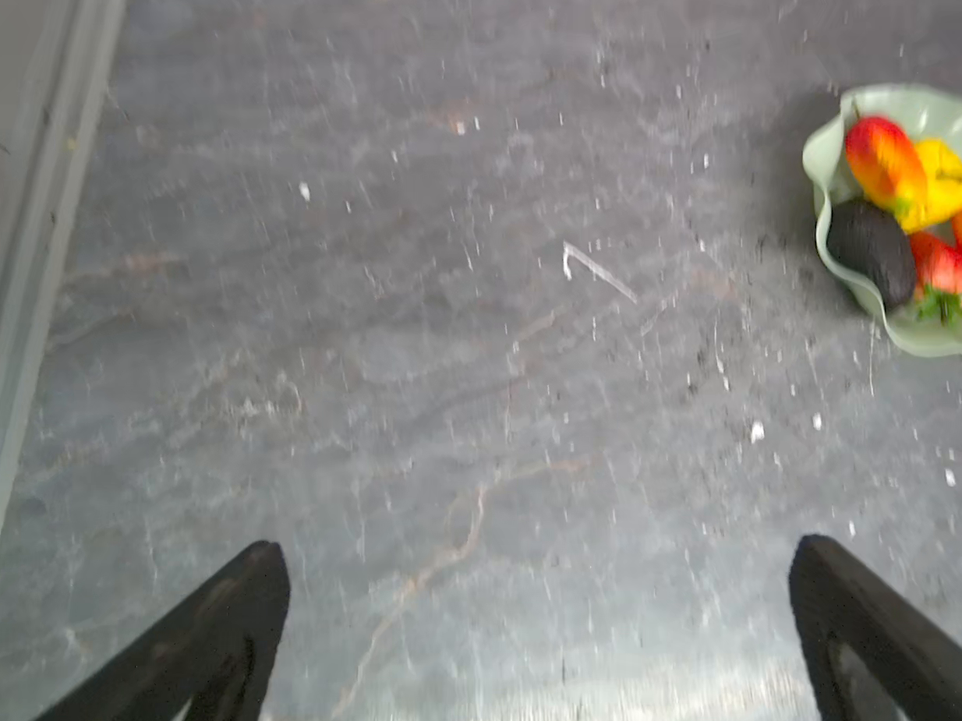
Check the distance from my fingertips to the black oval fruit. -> about 41.4 cm
